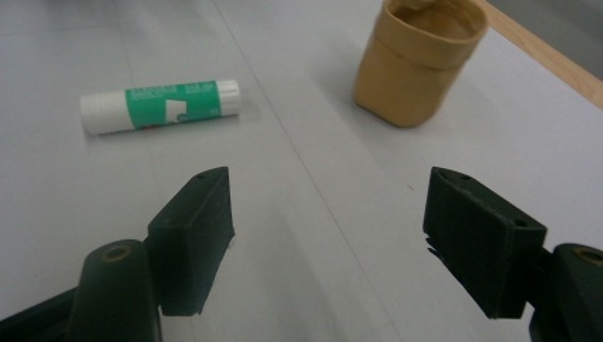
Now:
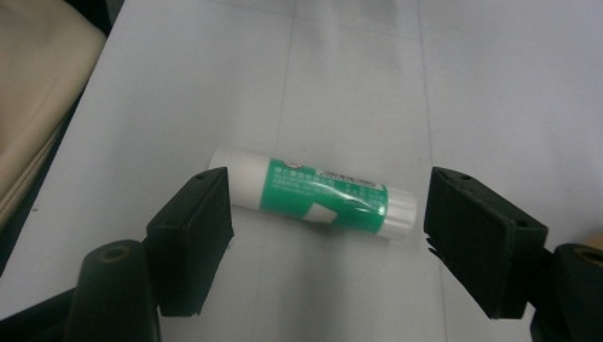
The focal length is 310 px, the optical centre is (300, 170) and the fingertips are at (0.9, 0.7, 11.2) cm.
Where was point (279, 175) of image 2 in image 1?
[134, 91]
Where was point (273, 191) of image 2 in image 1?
[135, 105]
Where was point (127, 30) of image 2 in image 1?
out of view
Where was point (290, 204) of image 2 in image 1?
[151, 110]
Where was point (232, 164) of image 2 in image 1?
[97, 100]
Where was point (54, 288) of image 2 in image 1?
out of view
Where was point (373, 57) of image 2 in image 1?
[189, 31]
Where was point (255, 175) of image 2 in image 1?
[117, 102]
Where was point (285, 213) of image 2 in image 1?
[151, 120]
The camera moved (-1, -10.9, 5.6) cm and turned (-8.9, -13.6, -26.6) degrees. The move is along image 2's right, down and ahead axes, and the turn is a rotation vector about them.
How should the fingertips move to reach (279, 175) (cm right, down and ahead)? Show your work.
In image 1: (134, 91)
Lens distortion: small
With the camera's turn undone = (134, 91) rotated by (8.9, 13.6, 26.6) degrees = (271, -3)
Parallax in y = -3 - 175 = -178 px
Pixels from centre = -3 - 170 = -173 px
Depth = (focal length · move down - pixels from centre · move ahead) / parallax = (310 · (-10.9) - (-173) · 5.6) / (-178) = (-3379 - (-968.8)) / (-178) = -2410.2 / (-178) = 13.5 cm
Right of the camera = (x - centre x) · depth / focal length = (279 - 300) · 13.5 / 310 = -0.9 cm
Down from the camera = (y - centre y) · depth / focal length = (175 - 170) · 13.5 / 310 = 0.2 cm
From the fingertips = (right, down, depth) - fingertips = (-0.9, 0.2, 13.5) - (0.9, 0.7, 11.2) = (-1.8, -0.5, 2.3) cm
Would the fingertips close on that exact spot? no
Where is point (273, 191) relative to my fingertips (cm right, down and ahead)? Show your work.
In image 1: (135, 105)
Lens distortion: small
With the camera's turn undone = (135, 105) rotated by (8.9, 13.6, 26.6) degrees = (266, 11)
Parallax in y = 11 - 191 = -180 px
Pixels from centre = 11 - 170 = -159 px
Depth = (focal length · move down - pixels from centre · move ahead) / parallax = (310 · (-10.9) - (-159) · 5.6) / (-180) = (-3379 - (-890.4)) / (-180) = -2488.6 / (-180) = 13.8 cm
Right of the camera = (x - centre x) · depth / focal length = (273 - 300) · 13.8 / 310 = -1.2 cm
Down from the camera = (y - centre y) · depth / focal length = (191 - 170) · 13.8 / 310 = 0.9 cm
From the fingertips = (right, down, depth) - fingertips = (-1.2, 0.9, 13.8) - (0.9, 0.7, 11.2) = (-2.1, 0.2, 2.6) cm
Would the fingertips close on that exact spot? no
